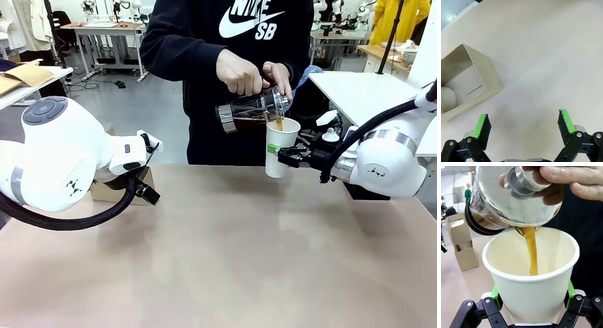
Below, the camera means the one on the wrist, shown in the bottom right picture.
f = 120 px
Relative to the camera, the surface at column 442, row 221 is deeper than the surface at column 476, row 308 by 1.46 metres.
Between the surface at column 463, row 218 and the surface at column 462, row 192, the greater distance from the camera belongs to the surface at column 462, row 192.
The distance between the lens and the surface at column 475, row 313 is 0.09 metres.
When the surface at column 462, row 243 and the surface at column 447, row 289 are compared by camera distance, the farther is the surface at column 462, row 243.
